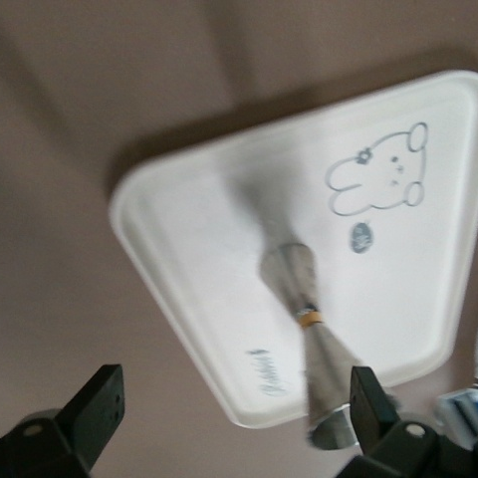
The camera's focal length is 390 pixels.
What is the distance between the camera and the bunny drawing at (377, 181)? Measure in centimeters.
23.8

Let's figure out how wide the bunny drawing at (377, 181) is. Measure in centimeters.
6.5

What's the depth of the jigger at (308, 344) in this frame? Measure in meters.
0.211

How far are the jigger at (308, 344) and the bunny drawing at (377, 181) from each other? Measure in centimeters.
10.7

